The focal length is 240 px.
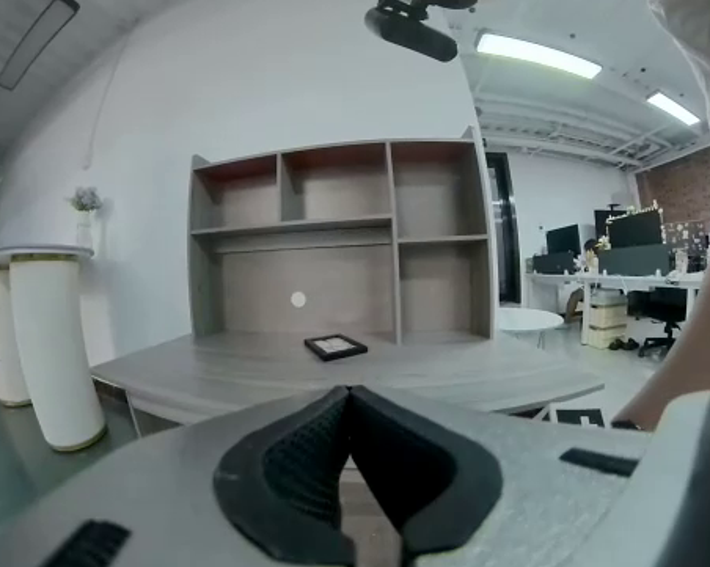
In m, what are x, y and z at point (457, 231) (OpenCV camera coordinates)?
(0.326, -0.161, 0.709)

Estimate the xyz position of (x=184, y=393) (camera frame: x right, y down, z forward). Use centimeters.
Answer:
(-29.6, 19.9, 34.2)

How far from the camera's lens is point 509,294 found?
328.0 centimetres

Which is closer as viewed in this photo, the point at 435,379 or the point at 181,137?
the point at 435,379

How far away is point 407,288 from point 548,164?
13.828 feet

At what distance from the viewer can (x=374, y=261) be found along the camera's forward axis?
730mm

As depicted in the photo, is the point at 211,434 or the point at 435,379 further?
the point at 435,379

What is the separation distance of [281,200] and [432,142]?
45.6 cm

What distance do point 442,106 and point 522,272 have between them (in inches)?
131.32

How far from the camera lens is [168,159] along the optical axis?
2.460ft

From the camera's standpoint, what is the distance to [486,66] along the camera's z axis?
151.9cm

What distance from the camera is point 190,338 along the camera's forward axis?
0.66 metres

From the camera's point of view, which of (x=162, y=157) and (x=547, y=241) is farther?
(x=547, y=241)

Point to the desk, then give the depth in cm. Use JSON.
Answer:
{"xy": [435, 377], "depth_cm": 40.9}

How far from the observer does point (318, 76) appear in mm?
700

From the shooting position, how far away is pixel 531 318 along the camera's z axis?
994 mm

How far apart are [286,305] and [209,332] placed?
28.5cm

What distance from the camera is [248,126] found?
0.73m
